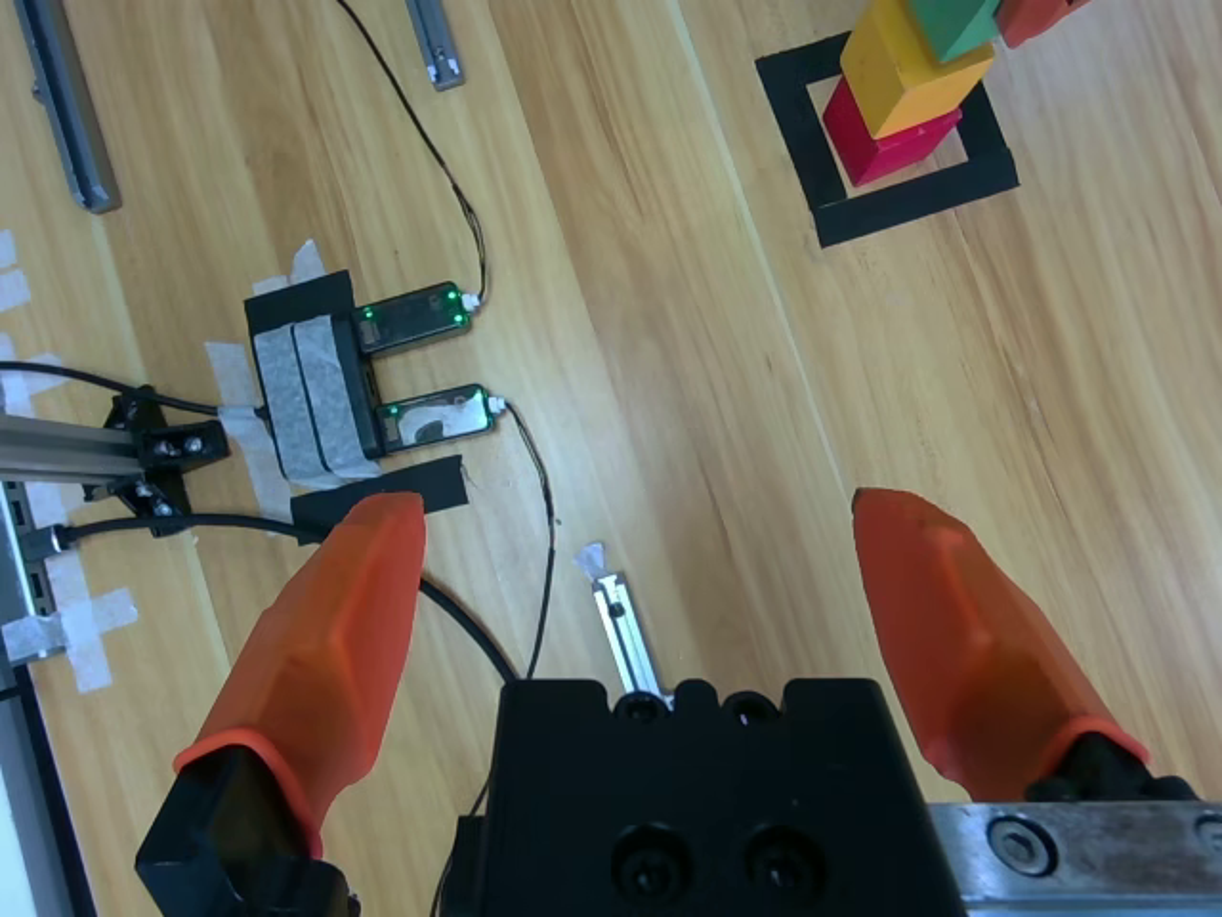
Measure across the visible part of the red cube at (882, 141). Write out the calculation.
True span ≈ 5.2 cm
Opposite edges: (826, 126), (931, 154)
Span in pixels = √((931 − 826)² + (154 − 126)²) = 109 px
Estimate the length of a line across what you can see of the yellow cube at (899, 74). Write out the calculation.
True span ≈ 5.3 cm
Opposite edges: (847, 48), (960, 104)
Span in pixels = √((960 − 847)² + (104 − 48)²) = 126 px
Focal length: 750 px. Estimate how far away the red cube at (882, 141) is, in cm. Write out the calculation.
Depth = focal length × true span / span in pixels = 750 × 5.2 / 109 = 35.8 cm
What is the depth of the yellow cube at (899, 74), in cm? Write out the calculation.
Depth = focal length × true span / span in pixels = 750 × 5.3 / 126 = 31.5 cm
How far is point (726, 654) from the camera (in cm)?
36.3
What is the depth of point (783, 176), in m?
0.371
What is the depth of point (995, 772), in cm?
9.9
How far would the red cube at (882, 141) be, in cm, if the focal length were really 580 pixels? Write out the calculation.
Depth = focal length × true span / span in pixels = 580 × 5.2 / 109 = 27.7 cm
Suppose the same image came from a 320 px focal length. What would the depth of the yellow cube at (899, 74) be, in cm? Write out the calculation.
Depth = focal length × true span / span in pixels = 320 × 5.3 / 126 = 13.5 cm
